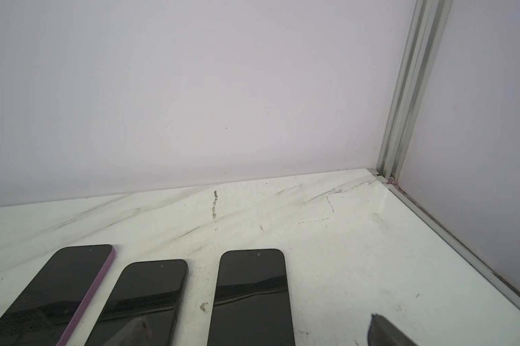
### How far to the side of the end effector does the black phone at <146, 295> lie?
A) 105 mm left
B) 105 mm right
A

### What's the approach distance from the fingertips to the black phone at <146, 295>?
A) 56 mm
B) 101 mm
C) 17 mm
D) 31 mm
B

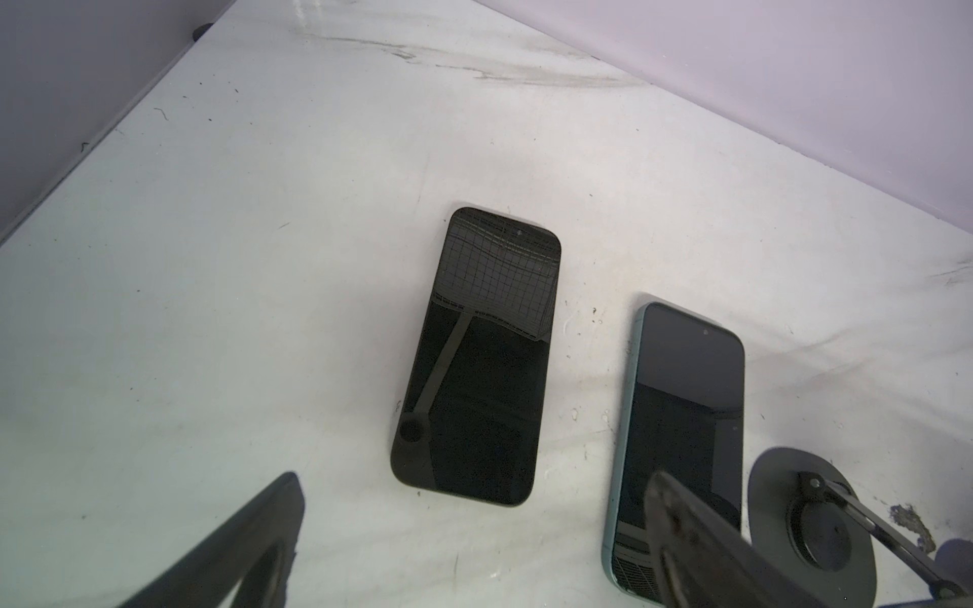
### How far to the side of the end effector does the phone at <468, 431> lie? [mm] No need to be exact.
3 mm left

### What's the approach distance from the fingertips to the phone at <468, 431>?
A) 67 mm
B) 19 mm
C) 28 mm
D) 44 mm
A

